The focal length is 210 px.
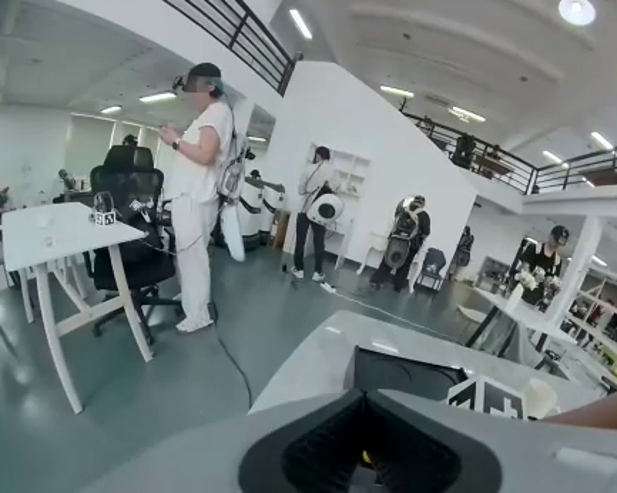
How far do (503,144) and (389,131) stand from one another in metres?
6.431

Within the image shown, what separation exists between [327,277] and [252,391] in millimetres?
2125

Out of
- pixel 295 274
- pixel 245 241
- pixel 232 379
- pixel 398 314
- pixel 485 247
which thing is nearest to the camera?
pixel 232 379

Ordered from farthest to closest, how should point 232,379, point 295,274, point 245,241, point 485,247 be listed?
point 485,247
point 245,241
point 295,274
point 232,379

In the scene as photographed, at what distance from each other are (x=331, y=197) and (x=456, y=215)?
248.1 centimetres

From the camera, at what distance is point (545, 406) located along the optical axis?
0.204 metres

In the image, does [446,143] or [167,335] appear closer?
[167,335]

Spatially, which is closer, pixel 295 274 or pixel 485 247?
pixel 295 274

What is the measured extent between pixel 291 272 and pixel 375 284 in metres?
1.307

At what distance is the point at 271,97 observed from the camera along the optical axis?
3721mm

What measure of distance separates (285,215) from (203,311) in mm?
2638

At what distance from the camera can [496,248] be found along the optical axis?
4413 mm

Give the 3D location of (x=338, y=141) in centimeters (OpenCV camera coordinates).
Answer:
(46.0, -185.1, 369.6)

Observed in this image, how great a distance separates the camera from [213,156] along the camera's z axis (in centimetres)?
119.8

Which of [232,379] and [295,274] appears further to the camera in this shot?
[295,274]

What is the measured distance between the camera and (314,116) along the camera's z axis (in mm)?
3807

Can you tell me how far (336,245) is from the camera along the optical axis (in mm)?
3917

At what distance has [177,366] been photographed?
3.779 ft

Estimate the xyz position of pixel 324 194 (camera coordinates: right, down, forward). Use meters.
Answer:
(0.161, -0.575, 2.401)

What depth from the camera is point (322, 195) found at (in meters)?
2.260

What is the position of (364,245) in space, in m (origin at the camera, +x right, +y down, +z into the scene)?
(0.962, -0.028, 3.713)

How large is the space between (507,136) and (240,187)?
921.2 centimetres

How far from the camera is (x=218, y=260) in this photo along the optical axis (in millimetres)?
2871
